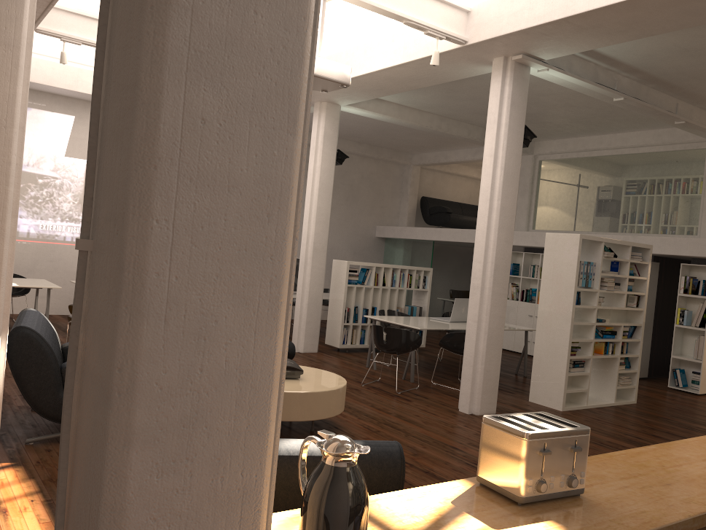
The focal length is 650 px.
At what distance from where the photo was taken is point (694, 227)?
43.3 ft

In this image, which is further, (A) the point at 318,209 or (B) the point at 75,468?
(A) the point at 318,209

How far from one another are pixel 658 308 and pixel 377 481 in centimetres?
1237

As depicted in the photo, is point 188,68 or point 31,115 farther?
point 31,115

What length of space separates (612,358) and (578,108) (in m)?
5.02

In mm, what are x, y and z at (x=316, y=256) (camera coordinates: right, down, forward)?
(-727, -174, 12892)

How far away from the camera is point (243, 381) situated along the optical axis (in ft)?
5.03

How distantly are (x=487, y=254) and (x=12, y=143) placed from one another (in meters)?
6.00

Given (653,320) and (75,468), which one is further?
(653,320)

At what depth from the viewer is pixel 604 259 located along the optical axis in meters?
10.4

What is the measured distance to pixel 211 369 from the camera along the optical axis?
4.86 feet

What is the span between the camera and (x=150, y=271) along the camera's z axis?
1385 millimetres

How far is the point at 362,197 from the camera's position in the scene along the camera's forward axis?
19736 mm

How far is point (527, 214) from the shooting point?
16.5 m

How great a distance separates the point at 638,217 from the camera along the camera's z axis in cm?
1420

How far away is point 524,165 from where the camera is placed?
16653 mm

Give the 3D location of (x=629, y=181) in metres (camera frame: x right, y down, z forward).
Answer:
(6.19, -1.87, 14.43)

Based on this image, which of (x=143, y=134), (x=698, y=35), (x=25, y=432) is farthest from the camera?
(x=698, y=35)

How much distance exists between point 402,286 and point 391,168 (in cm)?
707

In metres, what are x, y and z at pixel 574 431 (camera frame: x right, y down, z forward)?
(0.92, 0.69, 2.67)

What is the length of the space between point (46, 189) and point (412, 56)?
946 cm

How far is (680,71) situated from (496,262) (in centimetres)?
429

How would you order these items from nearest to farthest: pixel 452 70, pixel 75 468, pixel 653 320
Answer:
pixel 75 468 → pixel 452 70 → pixel 653 320
